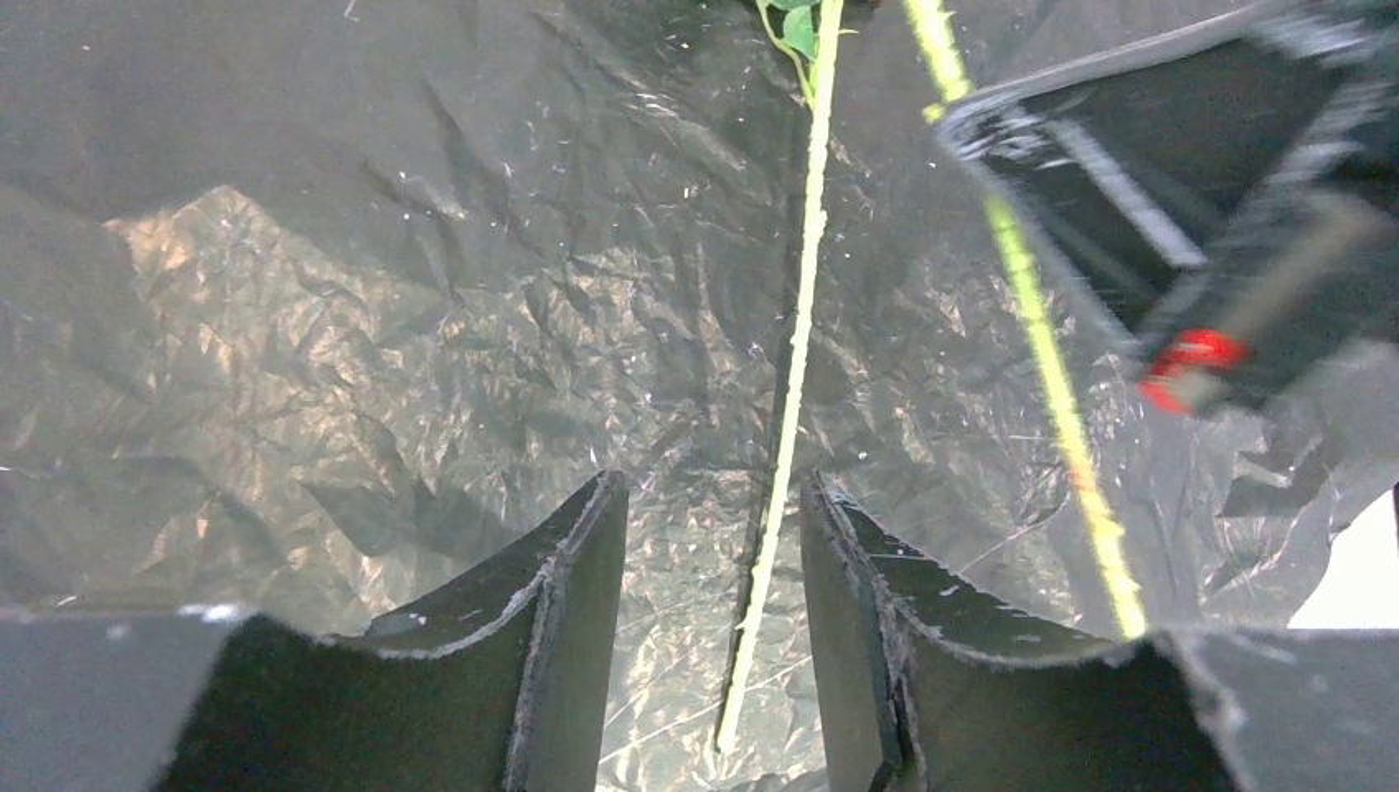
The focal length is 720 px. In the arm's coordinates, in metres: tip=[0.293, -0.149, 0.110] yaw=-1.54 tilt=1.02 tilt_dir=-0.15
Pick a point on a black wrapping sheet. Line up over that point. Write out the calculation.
Black wrapping sheet: pixel (400, 243)
Going straight down, the gripper lands at: (633, 487)
Error right in the picture ≈ -0.077 m
Error up in the picture ≈ 0.075 m
Picture right, in the arm's axes = (cos(yaw), sin(yaw)) = (cos(-1.54), sin(-1.54)) = (0.031, -1.000)
Picture up, in the arm's axes = (-sin(yaw), cos(yaw)) = (1.000, 0.031)
Move = error right × picture right + error up × picture up = -0.077 × (0.031, -1.000) + 0.075 × (1.000, 0.031) = (0.073, 0.079) m
Goal = tip + move = (0.293, -0.149) + (0.073, 0.079) = (0.366, -0.070) m
Length of the move = √(0.073² + 0.079²) = 0.108 m
Already lined up (within 0.02 m)? 0.108 ≥ 0.02, so no
